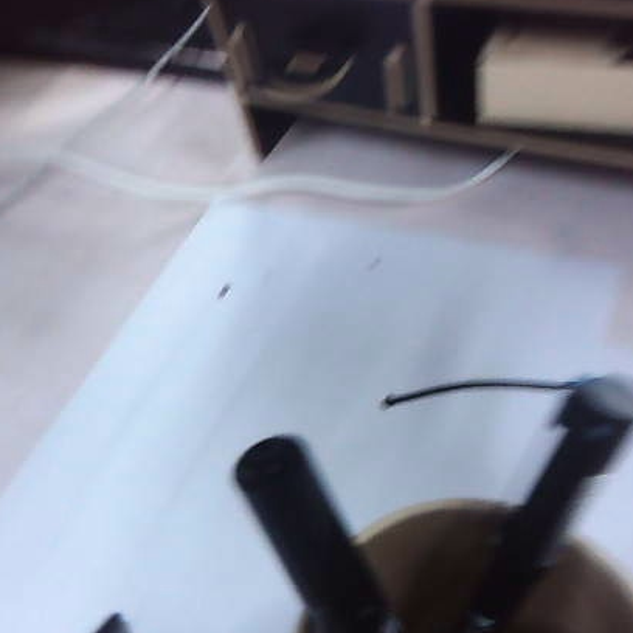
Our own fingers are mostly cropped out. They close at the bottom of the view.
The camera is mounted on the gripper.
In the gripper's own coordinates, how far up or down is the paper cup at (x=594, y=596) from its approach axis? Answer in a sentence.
The gripper's vertical error to the paper cup at (x=594, y=596), expressed in its own frame, is 5cm down.
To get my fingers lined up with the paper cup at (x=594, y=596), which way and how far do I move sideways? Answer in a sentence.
Laterally, the paper cup at (x=594, y=596) lies away from the gripper tips by 7cm right.
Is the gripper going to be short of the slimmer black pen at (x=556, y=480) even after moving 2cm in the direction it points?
Yes.
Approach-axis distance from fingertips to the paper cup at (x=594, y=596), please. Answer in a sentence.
Ignoring sideways offset, the paper cup at (x=594, y=596) is ahead of the fingertips along the approach axis by 4cm.
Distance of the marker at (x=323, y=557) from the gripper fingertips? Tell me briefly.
Straight-line range from the fingertips to the marker at (x=323, y=557): 4cm.
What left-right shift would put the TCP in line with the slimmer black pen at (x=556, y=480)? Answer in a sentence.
Measured left/right from the fingertips, the slimmer black pen at (x=556, y=480) sits 6cm right.
